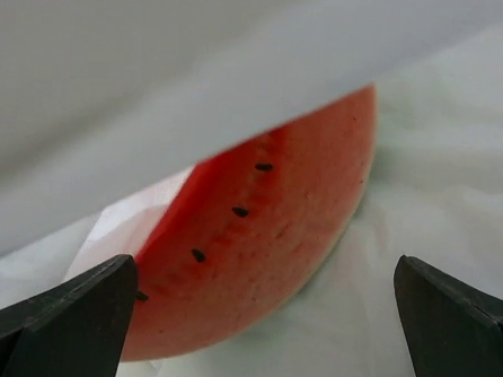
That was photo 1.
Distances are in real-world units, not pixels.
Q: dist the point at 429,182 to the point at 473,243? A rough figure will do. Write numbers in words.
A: three centimetres
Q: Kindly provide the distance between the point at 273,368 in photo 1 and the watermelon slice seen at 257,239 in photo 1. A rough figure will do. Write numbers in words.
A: six centimetres
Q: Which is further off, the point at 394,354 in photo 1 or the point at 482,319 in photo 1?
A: the point at 394,354 in photo 1
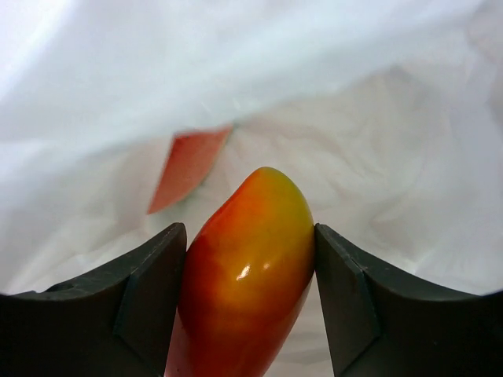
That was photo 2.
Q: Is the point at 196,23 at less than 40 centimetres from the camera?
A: yes
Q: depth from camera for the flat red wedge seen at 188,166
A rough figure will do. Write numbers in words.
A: twenty-four centimetres
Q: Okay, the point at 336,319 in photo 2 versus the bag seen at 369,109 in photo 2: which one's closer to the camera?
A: the point at 336,319 in photo 2
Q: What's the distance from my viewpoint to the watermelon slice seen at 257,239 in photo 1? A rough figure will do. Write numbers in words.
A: fifteen centimetres
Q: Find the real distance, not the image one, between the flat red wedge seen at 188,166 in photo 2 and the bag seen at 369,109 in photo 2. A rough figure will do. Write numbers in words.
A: fifteen centimetres
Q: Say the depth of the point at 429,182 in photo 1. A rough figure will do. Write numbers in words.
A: seventeen centimetres
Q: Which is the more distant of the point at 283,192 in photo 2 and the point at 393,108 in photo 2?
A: the point at 393,108 in photo 2
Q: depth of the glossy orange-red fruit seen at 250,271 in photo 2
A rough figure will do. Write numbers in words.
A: eleven centimetres
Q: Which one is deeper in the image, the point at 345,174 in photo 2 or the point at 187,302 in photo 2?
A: the point at 345,174 in photo 2
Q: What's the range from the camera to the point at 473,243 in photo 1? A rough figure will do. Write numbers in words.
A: fifteen centimetres
